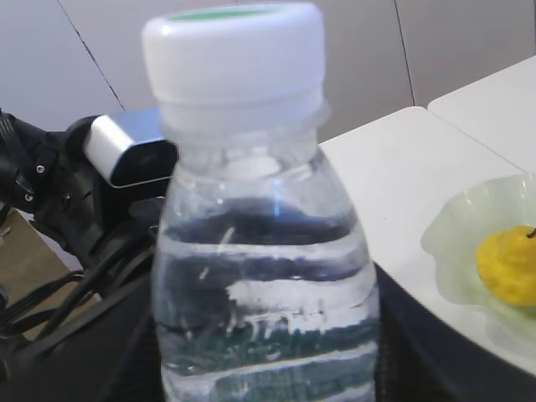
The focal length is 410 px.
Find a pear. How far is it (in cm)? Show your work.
Position in the image: (510, 264)
Edge pixels: (505, 229), (505, 303)
Size in the image = 303 − 229 = 74 px
True size ≈ 7.1 cm
Distance from the camera = focal length × true size / size in the image = 410 × 7.1 / 74 = 39.3 cm
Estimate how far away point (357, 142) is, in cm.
76.5
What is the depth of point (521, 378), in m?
0.064
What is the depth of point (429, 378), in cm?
6.5
